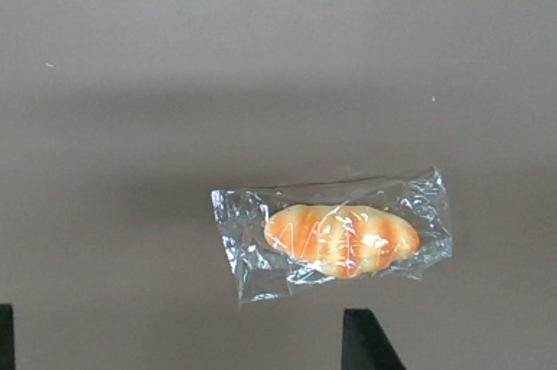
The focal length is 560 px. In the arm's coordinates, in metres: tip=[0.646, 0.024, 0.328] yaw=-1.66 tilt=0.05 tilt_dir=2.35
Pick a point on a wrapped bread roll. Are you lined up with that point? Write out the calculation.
Wrapped bread roll: pixel (341, 241)
Going straight down, the gripper lands at: (209, 91)
Gap right in the picture: about 0.110 m
Gap up in the picture: about -0.122 m
Picture right, in the arm's axes = (cos(yaw), sin(yaw)) = (cos(-1.66), sin(-1.66)) = (-0.089, -0.996)
Picture up, in the arm's axes = (-sin(yaw), cos(yaw)) = (0.996, -0.089)
Move = gap right * picture right + gap up * picture up = 0.110 * (-0.089, -0.996) + (-0.122) * (0.996, -0.089) = (-0.131, -0.099) m
Target = tip + move = (0.646, 0.024) + (-0.131, -0.099) = (0.515, -0.075) m
Distance to move = sqrt((-0.131)^2 + (-0.099)^2) = 0.164 m
Lined up (within 0.02 m)? 0.164 >= 0.02, so no
